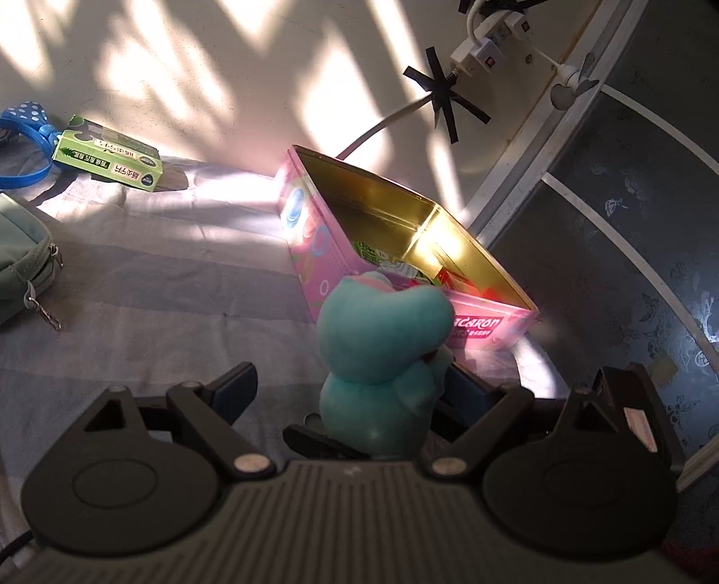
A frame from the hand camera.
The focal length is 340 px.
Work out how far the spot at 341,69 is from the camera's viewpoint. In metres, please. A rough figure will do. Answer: Depth: 0.40 metres.
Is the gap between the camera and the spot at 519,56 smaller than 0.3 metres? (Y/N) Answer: N
